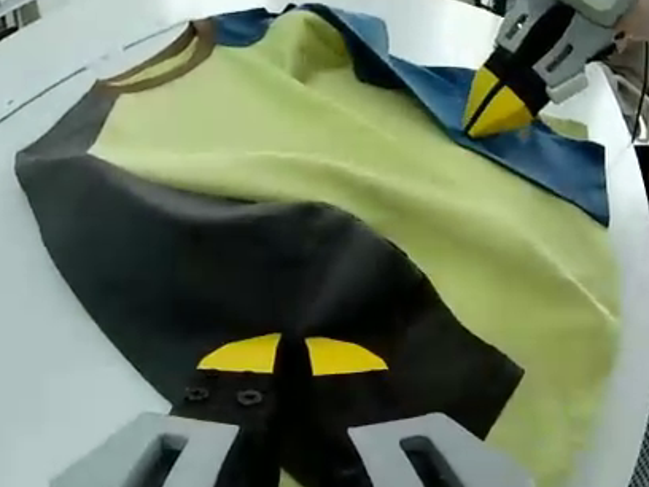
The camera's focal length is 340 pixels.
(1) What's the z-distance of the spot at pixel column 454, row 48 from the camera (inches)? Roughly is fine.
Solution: About 13 inches from the camera.
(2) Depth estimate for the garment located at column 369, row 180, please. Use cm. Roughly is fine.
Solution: About 16 centimetres from the camera.
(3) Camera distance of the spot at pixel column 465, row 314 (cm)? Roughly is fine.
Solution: Its depth is about 14 centimetres.
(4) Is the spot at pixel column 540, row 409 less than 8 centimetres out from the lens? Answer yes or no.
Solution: no
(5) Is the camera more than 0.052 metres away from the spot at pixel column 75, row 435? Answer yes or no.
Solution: yes
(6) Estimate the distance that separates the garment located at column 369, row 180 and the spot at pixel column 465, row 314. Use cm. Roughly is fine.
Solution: That's roughly 8 centimetres.
